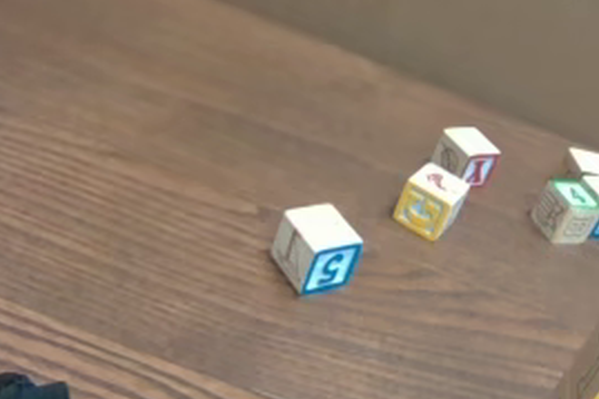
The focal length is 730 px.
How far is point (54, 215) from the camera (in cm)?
33.9
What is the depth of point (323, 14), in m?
0.638
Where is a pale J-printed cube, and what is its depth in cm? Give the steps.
Pixel: (317, 248)
Endpoints: (286, 211), (343, 283)
Span in the image = √((343 - 286)² + (283 - 211)²) = 92 px
Real span ≈ 4.6 cm
Depth = focal length · real span / span in the image = 730 · 4.6 / 92 = 36.5 cm
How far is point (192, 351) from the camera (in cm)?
30.1
